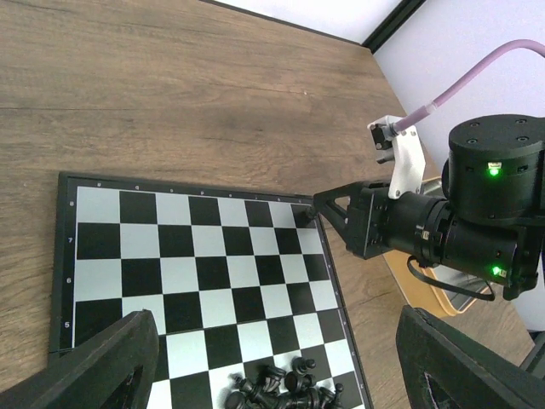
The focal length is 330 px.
> Find the distance between the spot at column 132, row 111 and the spot at column 60, row 133. I need it in centimetres.
7.9 cm
> Please tell me the depth of the spot at column 151, row 141 as seen from the camera. I need it in centimetres.
35.6 cm
> Between the spot at column 60, row 133 and the spot at column 132, row 111, which is at greater depth?
The spot at column 132, row 111
> Which of the spot at column 486, row 142 and the spot at column 381, row 36 is at the greater distance from the camera?
The spot at column 381, row 36
> Camera distance of the spot at column 89, row 114? I need it in centimetres.
33.1 cm
> Kindly provide the distance between the spot at column 381, row 36 and the spot at column 89, row 114. I need it in centimetres.
72.5 cm
> How far is the spot at column 492, row 241 from where the picture was taken? I need it in centimetres.
24.4 cm
